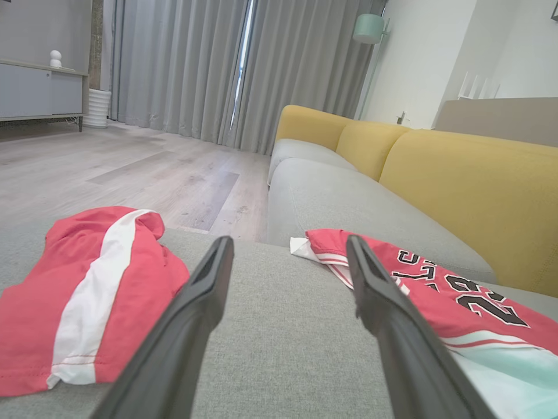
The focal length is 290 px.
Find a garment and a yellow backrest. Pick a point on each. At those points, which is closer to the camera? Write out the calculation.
Garment: pixel (69, 323), depth: about 19.9 cm
Yellow backrest: pixel (552, 208), depth: about 67.2 cm
Depths: 19.9 < 67.2
Answer: garment
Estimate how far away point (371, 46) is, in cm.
331.0
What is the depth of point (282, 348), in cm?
25.3
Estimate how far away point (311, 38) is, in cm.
323.9
